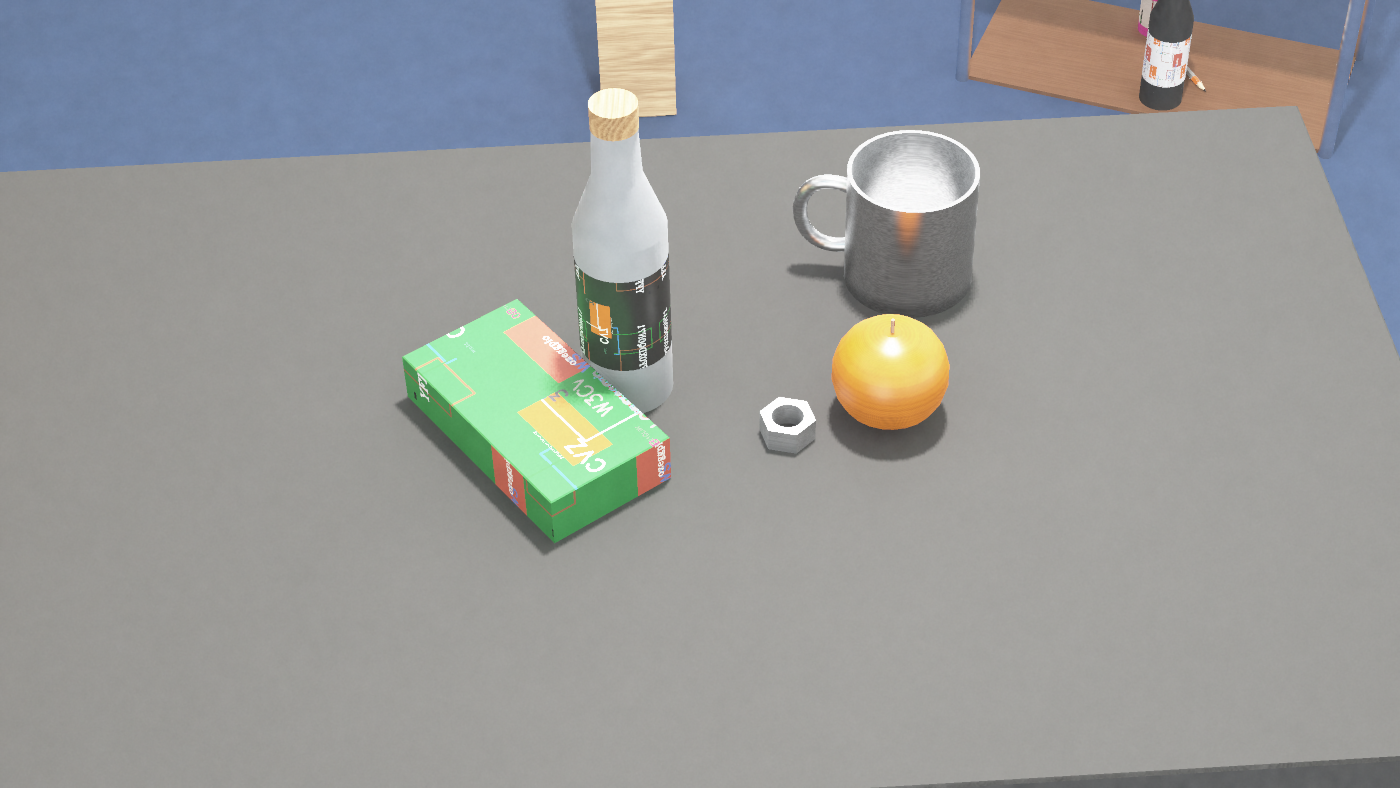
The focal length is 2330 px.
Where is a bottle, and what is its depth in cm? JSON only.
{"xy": [623, 260], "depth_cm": 143.9}
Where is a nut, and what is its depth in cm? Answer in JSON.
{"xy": [789, 415], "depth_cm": 151.7}
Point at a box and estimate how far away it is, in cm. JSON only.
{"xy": [537, 419], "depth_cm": 147.6}
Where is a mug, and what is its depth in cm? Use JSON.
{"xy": [899, 241], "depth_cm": 155.0}
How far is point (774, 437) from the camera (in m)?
1.497
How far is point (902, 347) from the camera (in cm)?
147.3
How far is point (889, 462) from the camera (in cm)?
149.5
